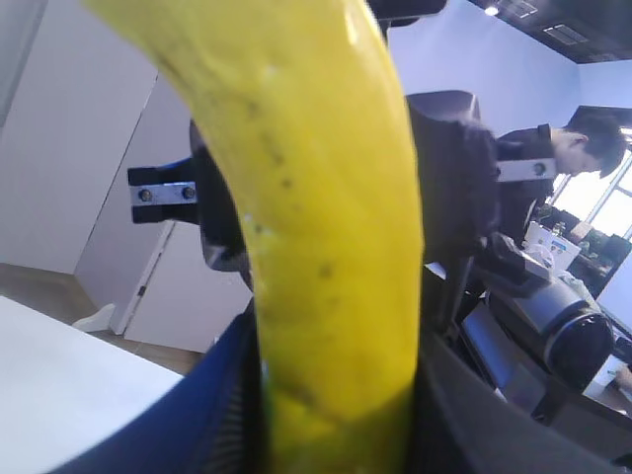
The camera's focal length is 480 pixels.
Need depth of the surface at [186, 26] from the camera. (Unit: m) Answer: 0.071 m
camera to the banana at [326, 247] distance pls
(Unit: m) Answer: 0.080 m
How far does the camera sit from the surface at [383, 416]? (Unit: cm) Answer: 9.0 cm
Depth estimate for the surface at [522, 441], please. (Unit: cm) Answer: 6.8 cm
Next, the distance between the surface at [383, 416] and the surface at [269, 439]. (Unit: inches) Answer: 0.9 in
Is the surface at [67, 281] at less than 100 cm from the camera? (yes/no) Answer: No
